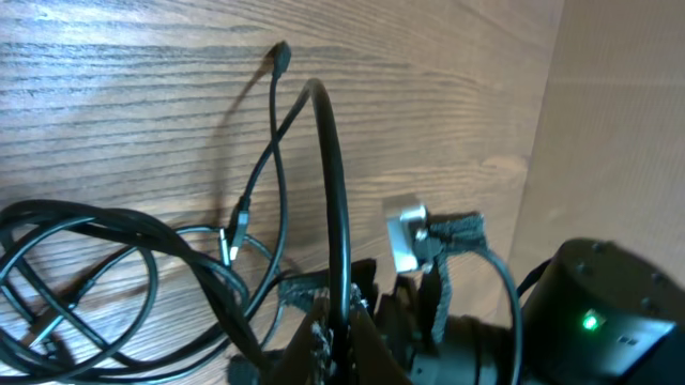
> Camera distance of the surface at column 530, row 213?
Roughly 30.5 inches
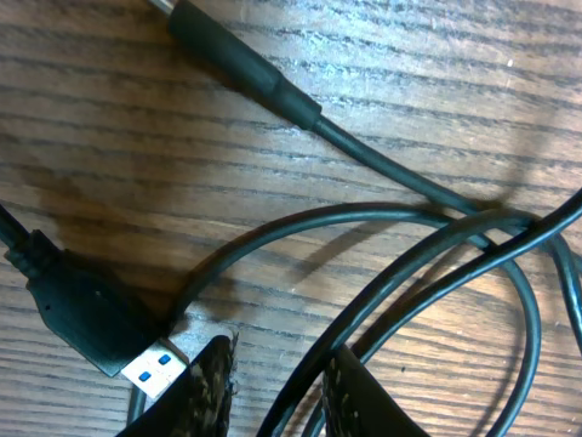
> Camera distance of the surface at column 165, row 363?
Roughly 3.7 inches
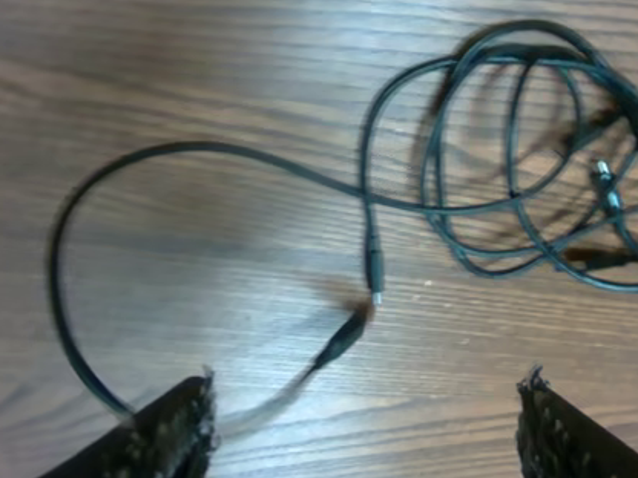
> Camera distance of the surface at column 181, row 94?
Roughly 8.9 inches
